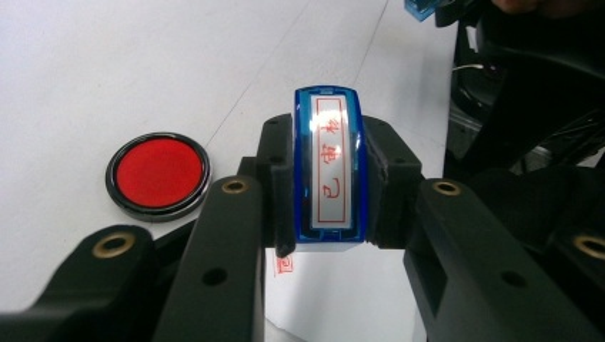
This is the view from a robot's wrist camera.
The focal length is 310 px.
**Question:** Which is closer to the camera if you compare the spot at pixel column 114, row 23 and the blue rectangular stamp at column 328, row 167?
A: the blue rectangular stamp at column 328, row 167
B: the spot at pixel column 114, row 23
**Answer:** A

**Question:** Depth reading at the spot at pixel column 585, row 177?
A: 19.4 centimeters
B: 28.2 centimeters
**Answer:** B

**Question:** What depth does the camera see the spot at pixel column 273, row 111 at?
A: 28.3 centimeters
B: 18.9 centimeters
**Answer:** A

